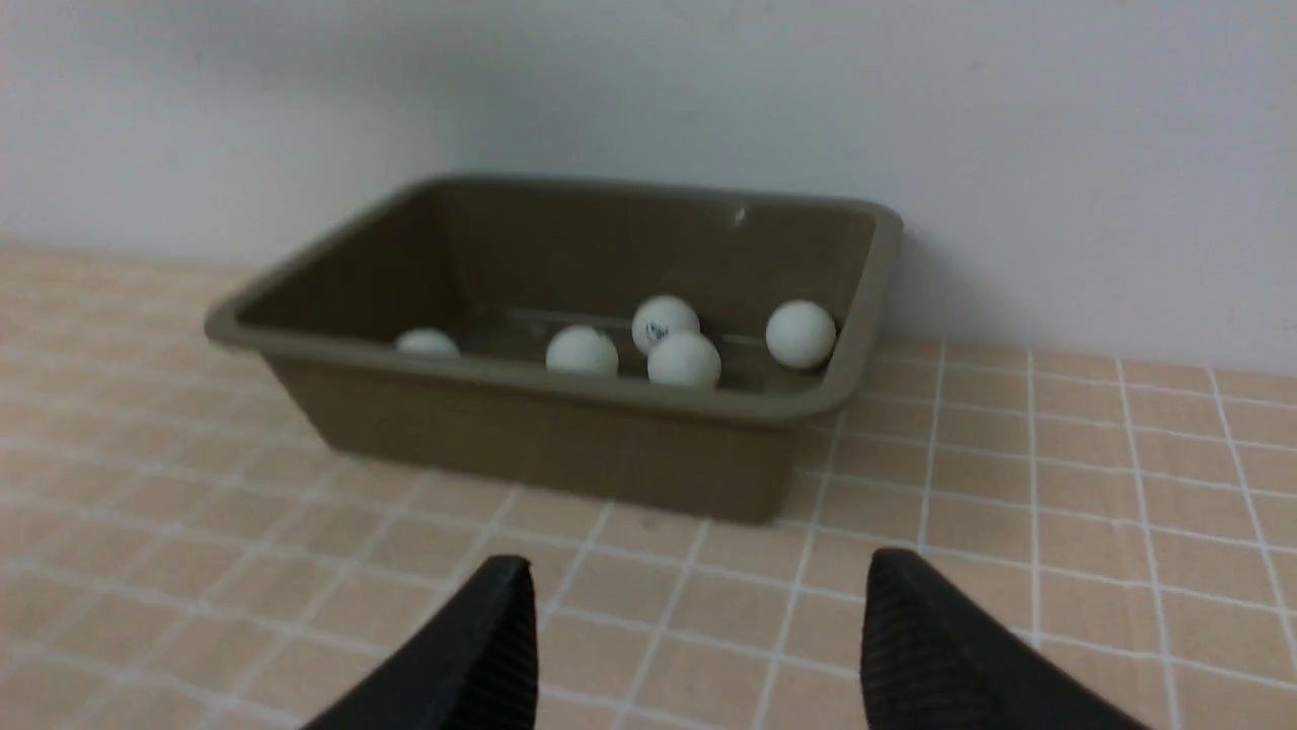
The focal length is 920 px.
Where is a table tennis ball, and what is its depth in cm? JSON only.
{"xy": [798, 327], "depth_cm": 51.8}
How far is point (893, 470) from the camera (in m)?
0.474
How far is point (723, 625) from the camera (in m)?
0.384
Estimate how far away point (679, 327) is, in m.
0.543
